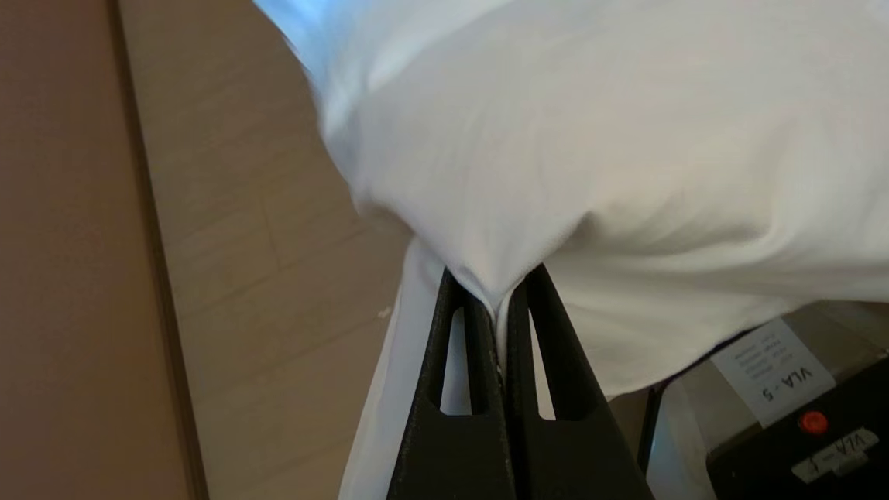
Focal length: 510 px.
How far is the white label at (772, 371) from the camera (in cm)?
65.1
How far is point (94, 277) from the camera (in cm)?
97.9
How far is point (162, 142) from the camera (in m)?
1.349
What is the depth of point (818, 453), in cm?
59.8
